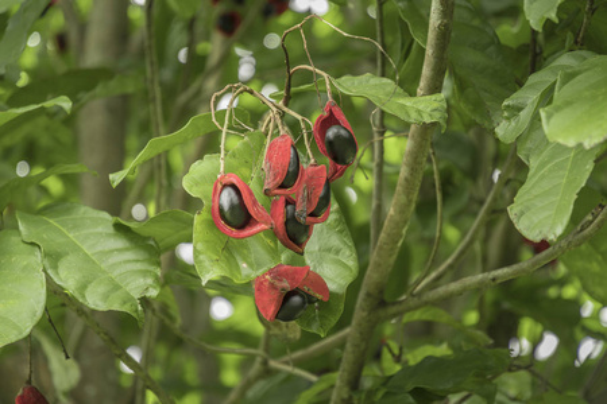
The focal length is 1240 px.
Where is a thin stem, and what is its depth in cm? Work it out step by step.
Location: (475, 224)
Opposite edges: (414, 292), (515, 148)
Apparent span = √((515 − 414)² + (292 − 148)²) = 176 px
Actual span ≈ 12.9 cm
Distance from the camera = focal length × actual span / apparent span = 1240 × 12.9 / 176 = 90.9 cm
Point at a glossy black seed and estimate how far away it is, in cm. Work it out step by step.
Location: (234, 208)
Opposite edges: (225, 186), (240, 228)
Apparent span = √((240 − 225)² + (228 − 186)²) = 45 px
Actual span ≈ 2.4 cm
Distance from the camera = focal length × actual span / apparent span = 1240 × 2.4 / 45 = 66.1 cm
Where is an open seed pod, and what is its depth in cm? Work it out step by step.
Location: (335, 140)
Opposite edges: (328, 101), (343, 174)
Apparent span = √((343 − 328)² + (174 − 101)²) = 75 px
Actual span ≈ 4.2 cm
Distance from the camera = focal length × actual span / apparent span = 1240 × 4.2 / 75 = 69.4 cm
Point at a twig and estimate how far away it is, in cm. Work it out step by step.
Location: (437, 222)
Opposite edges: (413, 292), (433, 148)
Apparent span = √((433 − 413)² + (292 − 148)²) = 145 px
Actual span ≈ 10.2 cm
Distance from the camera = focal length × actual span / apparent span = 1240 × 10.2 / 145 = 87.2 cm
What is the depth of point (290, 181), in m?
0.675
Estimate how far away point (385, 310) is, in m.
0.867
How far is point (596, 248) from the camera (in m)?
0.884
